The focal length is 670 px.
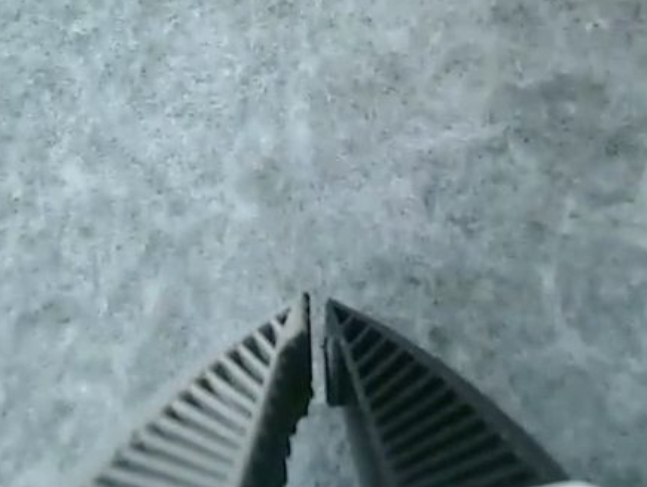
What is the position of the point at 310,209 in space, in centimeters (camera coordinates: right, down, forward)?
(-0.3, -0.8, 16.2)

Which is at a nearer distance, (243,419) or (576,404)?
(243,419)

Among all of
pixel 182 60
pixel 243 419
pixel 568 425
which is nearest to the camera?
pixel 243 419

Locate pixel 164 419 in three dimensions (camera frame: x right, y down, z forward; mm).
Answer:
(-22, 25, 99)

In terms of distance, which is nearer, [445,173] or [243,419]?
[243,419]

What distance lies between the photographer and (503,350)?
14.8 cm

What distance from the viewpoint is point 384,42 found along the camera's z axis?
0.561 ft

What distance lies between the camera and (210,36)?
0.585 ft

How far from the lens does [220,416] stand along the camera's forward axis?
0.10 metres

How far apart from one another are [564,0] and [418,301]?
88 mm

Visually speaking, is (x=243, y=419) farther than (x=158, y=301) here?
No

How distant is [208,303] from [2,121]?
74 mm

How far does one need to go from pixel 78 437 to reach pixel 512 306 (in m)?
0.10

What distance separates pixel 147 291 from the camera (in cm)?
16.2

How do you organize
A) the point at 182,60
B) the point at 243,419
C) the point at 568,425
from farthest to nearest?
the point at 182,60 > the point at 568,425 > the point at 243,419

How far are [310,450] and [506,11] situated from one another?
0.388 feet

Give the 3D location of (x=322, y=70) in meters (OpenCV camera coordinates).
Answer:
(0.000, -0.044, 0.171)

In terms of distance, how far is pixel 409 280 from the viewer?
154 millimetres

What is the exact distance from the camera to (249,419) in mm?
98

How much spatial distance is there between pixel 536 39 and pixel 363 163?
0.06 m

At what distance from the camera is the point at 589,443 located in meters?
0.14

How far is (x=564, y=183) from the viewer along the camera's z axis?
0.509ft

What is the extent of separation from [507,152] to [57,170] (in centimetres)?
11.2
